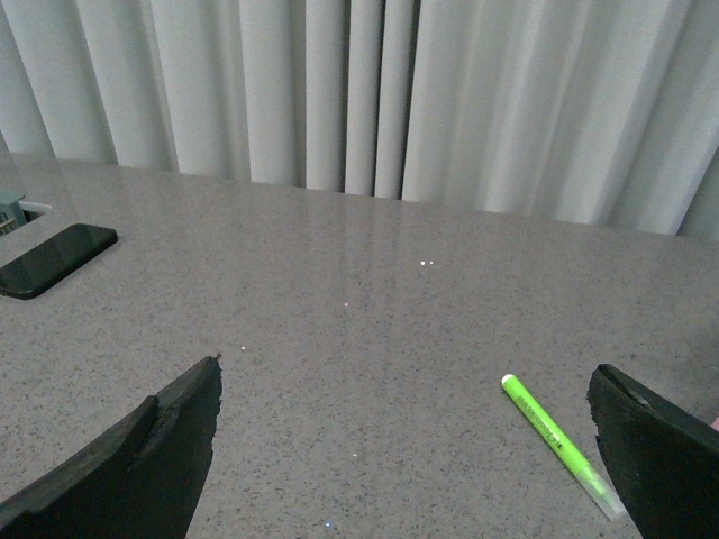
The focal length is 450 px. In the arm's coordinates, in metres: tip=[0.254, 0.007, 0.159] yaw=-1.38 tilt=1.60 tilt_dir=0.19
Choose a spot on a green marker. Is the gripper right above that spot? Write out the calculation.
Green marker: pixel (590, 480)
Spot straight below the gripper: below the image
Offset right in the image ≈ 0.165 m
Offset up in the image ≈ 0.134 m
Image right, in the arm's axes = (cos(yaw), sin(yaw)) = (cos(-1.38), sin(-1.38)) = (0.190, -0.982)
Image up, in the arm's axes = (-sin(yaw), cos(yaw)) = (0.982, 0.190)
Move = offset right × image right + offset up × image up = 0.165 × (0.190, -0.982) + 0.134 × (0.982, 0.190) = (0.163, -0.137) m
New position = tip + move = (0.254, 0.007) + (0.163, -0.137) = (0.417, -0.130) m
Distance to move = √(0.163² + (-0.137)²) = 0.213 m
Lined up (within 0.02 m)? 0.213 ≥ 0.02, so no
